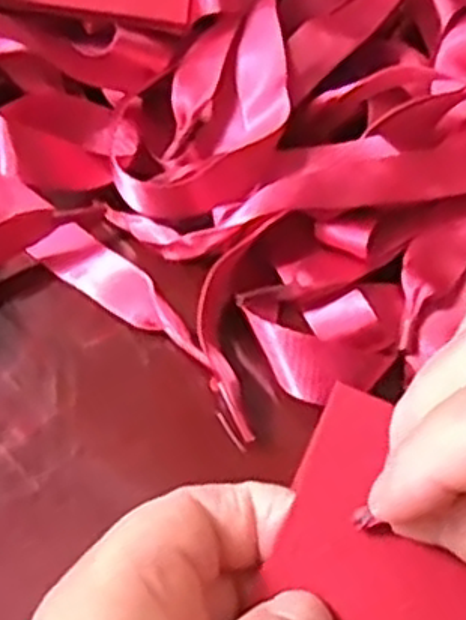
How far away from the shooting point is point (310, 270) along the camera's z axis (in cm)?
30.3

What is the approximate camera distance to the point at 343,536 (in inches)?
8.14

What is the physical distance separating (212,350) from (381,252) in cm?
6.7

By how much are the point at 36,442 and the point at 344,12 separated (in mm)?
196

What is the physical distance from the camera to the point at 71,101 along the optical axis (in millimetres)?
338

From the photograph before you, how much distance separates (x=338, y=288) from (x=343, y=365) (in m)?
0.03

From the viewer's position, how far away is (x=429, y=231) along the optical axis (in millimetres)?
307

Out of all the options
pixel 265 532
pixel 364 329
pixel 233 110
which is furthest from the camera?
pixel 233 110

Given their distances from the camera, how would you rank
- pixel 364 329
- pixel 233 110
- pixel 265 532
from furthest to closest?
1. pixel 233 110
2. pixel 364 329
3. pixel 265 532

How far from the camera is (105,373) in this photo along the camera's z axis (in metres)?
0.29

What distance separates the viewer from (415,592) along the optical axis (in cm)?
20.7

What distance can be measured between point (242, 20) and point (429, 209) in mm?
96

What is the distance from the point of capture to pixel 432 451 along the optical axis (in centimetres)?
18.0

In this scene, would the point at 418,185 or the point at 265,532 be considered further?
the point at 418,185

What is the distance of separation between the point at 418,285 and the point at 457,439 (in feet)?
0.41

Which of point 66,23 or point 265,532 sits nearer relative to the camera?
point 265,532

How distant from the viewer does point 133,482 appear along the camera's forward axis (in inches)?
10.98

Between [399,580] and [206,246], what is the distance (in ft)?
0.44

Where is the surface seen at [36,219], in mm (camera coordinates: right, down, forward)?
(-66, -30, 301)

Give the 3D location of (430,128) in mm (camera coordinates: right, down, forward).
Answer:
(74, -69, 342)

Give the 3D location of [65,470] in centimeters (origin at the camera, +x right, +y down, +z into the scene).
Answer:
(-5.1, 4.9, 27.6)

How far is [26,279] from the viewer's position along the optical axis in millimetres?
310

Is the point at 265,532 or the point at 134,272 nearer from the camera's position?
the point at 265,532
